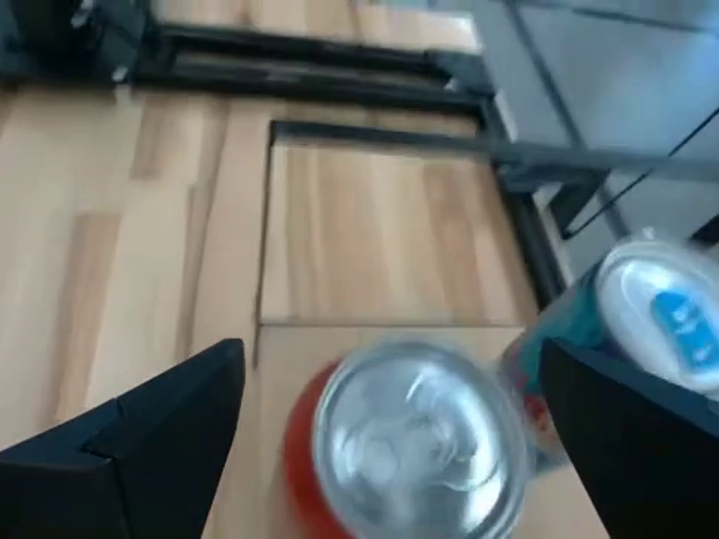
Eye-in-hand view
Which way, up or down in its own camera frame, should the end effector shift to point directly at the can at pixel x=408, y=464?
In the picture, down.
